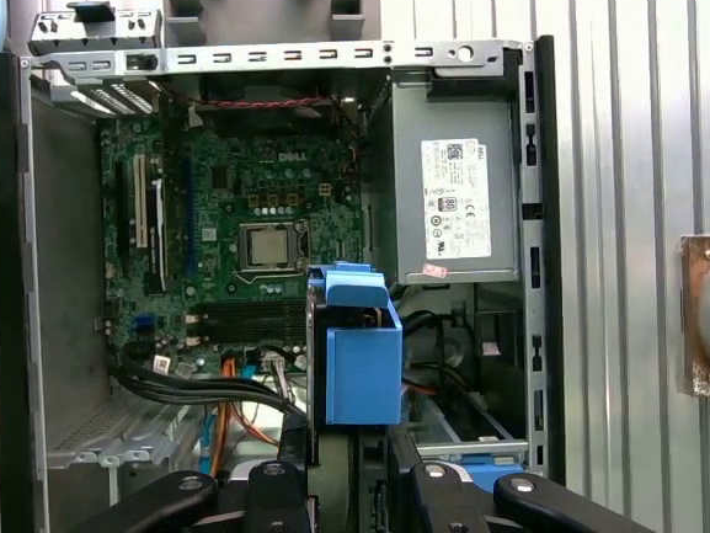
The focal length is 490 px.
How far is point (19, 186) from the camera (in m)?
0.302
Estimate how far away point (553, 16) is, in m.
0.475
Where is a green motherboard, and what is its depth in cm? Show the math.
Pixel: (222, 212)
Opposite edges: (104, 239), (361, 230)
Apparent size = sqrt((361 - 104)^2 + (239 - 230)^2) = 257 px
Physical size ≈ 24.1 cm
Distance from the camera = focal length * physical size / apparent size = 490 * 24.1 / 257 = 45.9 cm
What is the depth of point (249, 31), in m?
0.466
